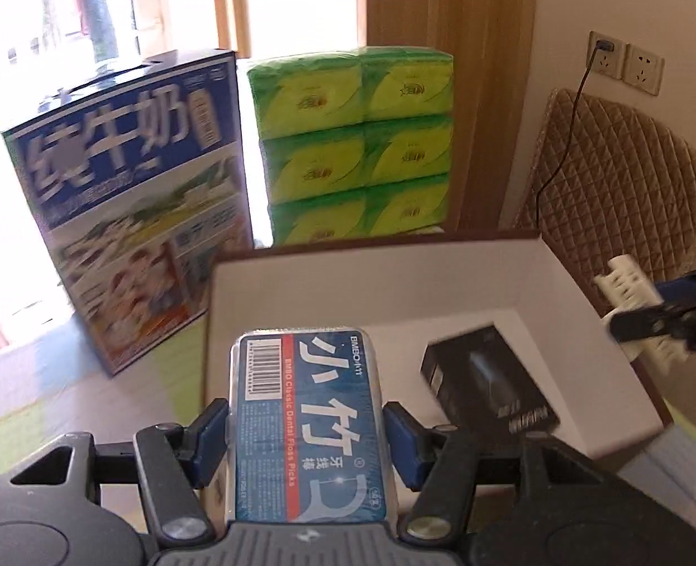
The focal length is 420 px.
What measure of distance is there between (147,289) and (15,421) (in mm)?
220

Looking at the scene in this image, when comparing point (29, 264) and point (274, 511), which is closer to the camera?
point (274, 511)

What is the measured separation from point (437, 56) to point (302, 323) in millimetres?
369

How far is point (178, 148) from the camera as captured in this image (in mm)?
341

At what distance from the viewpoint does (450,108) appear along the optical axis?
1.664 feet

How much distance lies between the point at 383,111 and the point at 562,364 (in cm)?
35.3

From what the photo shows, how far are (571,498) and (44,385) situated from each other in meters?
0.497

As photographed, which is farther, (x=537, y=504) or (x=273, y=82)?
(x=273, y=82)

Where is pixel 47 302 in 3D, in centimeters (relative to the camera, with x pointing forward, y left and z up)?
(115.3, 102.1, -5.3)

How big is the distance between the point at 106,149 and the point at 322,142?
9.90 inches

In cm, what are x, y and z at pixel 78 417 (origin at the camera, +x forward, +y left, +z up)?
(34.6, 27.5, -13.6)

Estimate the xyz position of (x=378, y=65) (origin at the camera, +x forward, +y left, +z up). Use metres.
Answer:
(0.439, -0.040, 0.255)

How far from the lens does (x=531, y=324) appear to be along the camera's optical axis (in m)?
0.455

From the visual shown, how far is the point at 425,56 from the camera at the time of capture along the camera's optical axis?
1.504ft

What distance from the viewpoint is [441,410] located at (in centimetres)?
38.2

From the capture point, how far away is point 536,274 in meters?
0.435

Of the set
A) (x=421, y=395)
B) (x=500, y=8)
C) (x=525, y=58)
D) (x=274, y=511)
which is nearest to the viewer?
(x=274, y=511)

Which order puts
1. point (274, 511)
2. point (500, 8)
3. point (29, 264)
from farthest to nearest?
point (29, 264) → point (500, 8) → point (274, 511)

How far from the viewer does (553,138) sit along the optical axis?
30.77 inches

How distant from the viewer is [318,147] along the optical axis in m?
0.469

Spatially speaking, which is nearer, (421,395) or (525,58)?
(421,395)

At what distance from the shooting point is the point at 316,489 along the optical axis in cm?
11.5

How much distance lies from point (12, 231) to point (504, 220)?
4.785 feet
